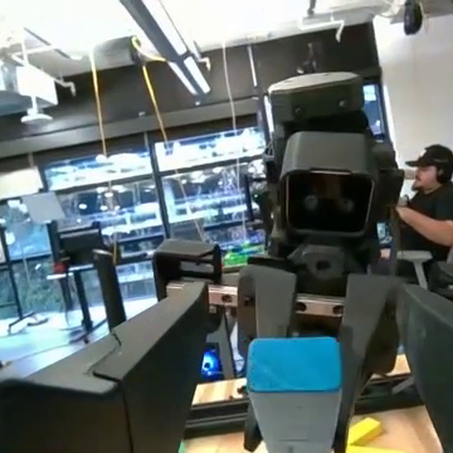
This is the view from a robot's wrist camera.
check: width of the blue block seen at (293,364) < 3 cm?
Yes

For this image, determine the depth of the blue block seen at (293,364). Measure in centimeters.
10.6 cm

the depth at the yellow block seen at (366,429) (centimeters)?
56.7 cm

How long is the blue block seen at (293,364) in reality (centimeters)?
2.4 cm

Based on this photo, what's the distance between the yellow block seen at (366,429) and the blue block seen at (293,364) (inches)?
21.1 in

